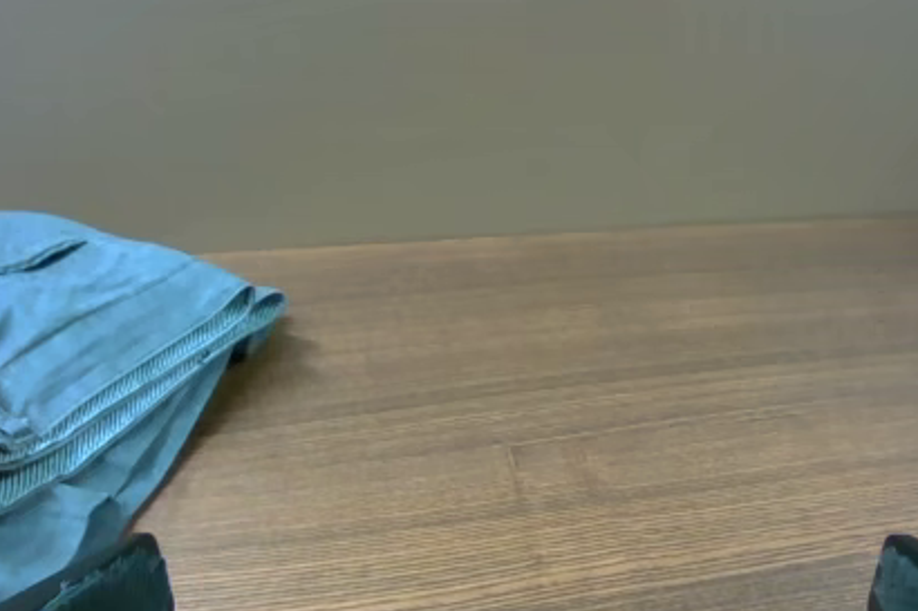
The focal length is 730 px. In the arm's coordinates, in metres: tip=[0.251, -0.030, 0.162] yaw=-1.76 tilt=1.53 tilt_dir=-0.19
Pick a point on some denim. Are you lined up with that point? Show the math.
Denim: at (25, 336)
Where the gripper would land if lowered straight down: below the picture
Error right in the picture ≈ -0.237 m
Error up in the picture ≈ 0.227 m
Picture right, in the arm's axes = (cos(yaw), sin(yaw)) = (cos(-1.76), sin(-1.76)) = (-0.188, -0.982)
Picture up, in the arm's axes = (-sin(yaw), cos(yaw)) = (0.982, -0.188)
Move = error right × picture right + error up × picture up = -0.237 × (-0.188, -0.982) + 0.227 × (0.982, -0.188) = (0.267, 0.190) m
Target = tip + move = (0.251, -0.030) + (0.267, 0.190) = (0.518, 0.160) m
Distance to move = √(0.267² + 0.190²) = 0.328 m
Lined up (within 0.02 m)? 0.328 ≥ 0.02, so no
